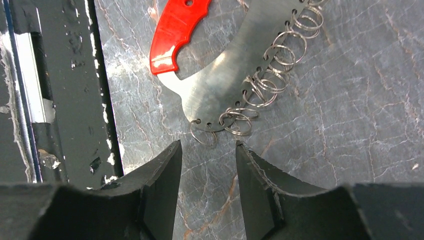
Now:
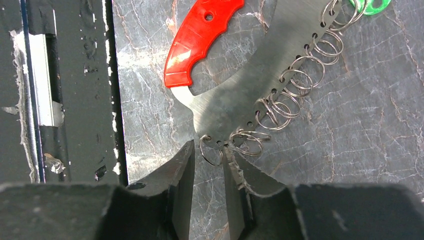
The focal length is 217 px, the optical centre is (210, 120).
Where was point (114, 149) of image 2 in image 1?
[107, 140]
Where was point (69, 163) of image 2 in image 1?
[64, 157]
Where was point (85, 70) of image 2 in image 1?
[73, 65]
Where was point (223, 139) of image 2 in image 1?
[213, 121]
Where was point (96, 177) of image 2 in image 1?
[91, 170]
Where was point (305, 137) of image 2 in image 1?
[294, 113]
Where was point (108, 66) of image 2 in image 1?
[95, 59]
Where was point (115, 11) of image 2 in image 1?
[97, 4]
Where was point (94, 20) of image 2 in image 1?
[77, 15]
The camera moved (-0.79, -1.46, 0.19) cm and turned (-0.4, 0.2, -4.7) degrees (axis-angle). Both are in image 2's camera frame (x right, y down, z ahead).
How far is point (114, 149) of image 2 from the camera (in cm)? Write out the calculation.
Same point in image 1: (107, 140)
Lens distortion: small
Without the rotation = (107, 140) rotated by (0.4, -0.2, 4.7) degrees = (105, 130)
Disparity in y = 130 - 149 = -19 px
Pixels from centre = 130 - 120 = 10 px
Depth = (focal length * move down - pixels from centre * move ahead) / disparity = (217 * (-1.46) - 10 * 0.19) / (-19) = (-316.82 - 1.9) / (-19) = -318.72 / (-19) = 16.8 cm
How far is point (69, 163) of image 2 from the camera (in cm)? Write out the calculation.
Same point in image 1: (64, 157)
Lens distortion: small
Without the rotation = (64, 157) rotated by (0.4, -0.2, 4.7) degrees = (61, 143)
Disparity in y = 143 - 163 = -20 px
Pixels from centre = 143 - 120 = 23 px
Depth = (focal length * move down - pixels from centre * move ahead) / disparity = (217 * (-1.46) - 23 * 0.19) / (-20) = (-316.82 - 4.37) / (-20) = -321.19 / (-20) = 16.1 cm
